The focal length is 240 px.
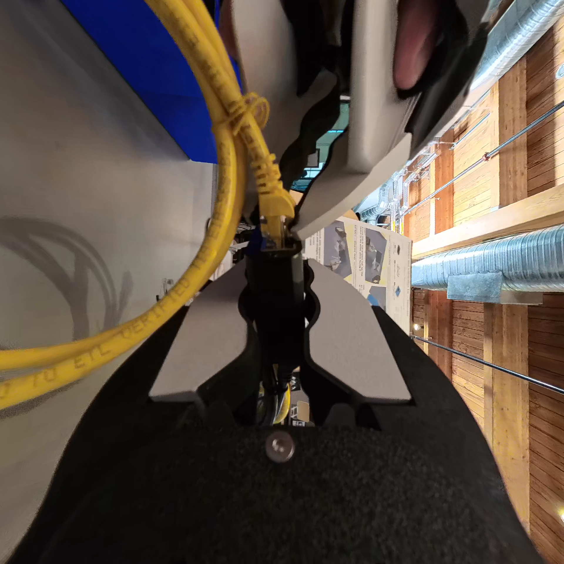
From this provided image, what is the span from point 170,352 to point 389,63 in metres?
0.113

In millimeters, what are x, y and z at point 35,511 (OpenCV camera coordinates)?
(-164, 153, 158)

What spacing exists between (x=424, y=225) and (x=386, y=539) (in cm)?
554.8

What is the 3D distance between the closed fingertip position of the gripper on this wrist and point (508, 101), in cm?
430.5

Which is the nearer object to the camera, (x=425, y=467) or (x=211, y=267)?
(x=425, y=467)

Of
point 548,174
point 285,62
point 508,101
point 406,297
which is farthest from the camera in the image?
point 508,101

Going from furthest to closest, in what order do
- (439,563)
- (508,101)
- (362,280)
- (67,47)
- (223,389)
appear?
(508,101), (362,280), (67,47), (223,389), (439,563)

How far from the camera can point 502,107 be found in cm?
278.7

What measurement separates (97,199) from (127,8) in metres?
0.132

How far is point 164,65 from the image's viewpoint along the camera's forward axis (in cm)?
20.2

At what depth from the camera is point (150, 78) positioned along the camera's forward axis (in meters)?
0.217

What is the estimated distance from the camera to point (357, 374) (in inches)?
2.67

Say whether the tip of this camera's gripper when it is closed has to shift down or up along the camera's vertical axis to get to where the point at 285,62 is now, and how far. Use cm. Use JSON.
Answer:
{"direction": "up", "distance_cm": 7.4}

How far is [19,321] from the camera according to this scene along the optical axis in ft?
0.475

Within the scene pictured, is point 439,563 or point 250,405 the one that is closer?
point 439,563

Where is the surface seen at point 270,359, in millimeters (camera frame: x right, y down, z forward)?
(-5, 34, 105)

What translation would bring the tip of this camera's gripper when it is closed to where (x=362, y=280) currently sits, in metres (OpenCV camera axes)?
(0.182, 0.006, 0.391)

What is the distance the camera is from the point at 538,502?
2.437 meters

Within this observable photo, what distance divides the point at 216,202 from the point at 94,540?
0.077 metres

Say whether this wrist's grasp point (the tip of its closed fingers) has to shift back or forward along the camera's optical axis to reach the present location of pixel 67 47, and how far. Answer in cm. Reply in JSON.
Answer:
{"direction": "forward", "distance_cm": 2.5}

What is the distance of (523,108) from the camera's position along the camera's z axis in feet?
9.044

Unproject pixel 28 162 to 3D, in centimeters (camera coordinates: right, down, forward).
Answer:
(-15.7, -7.4, 14.6)

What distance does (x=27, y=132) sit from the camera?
146 millimetres

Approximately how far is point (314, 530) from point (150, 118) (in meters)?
0.355

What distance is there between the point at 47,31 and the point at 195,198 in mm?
241

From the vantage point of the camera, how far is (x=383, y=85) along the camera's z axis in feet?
0.243

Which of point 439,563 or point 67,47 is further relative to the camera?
point 67,47
